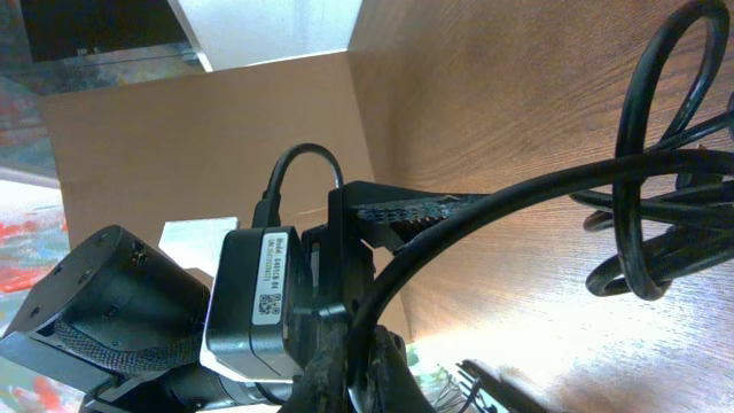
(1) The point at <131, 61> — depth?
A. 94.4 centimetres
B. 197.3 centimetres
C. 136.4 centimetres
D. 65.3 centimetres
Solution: A
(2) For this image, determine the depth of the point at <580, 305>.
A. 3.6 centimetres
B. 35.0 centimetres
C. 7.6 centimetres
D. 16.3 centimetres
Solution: B
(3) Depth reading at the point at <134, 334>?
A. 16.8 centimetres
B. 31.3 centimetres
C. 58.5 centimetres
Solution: A
